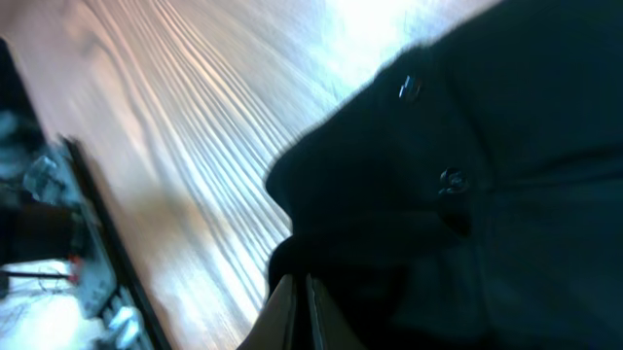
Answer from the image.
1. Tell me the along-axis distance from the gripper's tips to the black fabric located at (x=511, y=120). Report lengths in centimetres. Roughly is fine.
about 4 centimetres
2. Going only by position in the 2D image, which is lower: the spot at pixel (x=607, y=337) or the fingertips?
the spot at pixel (x=607, y=337)
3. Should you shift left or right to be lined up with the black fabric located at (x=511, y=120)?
right
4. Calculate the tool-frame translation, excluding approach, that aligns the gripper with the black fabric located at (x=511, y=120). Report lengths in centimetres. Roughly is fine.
right 8 centimetres and up 4 centimetres
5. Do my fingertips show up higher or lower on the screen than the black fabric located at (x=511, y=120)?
lower
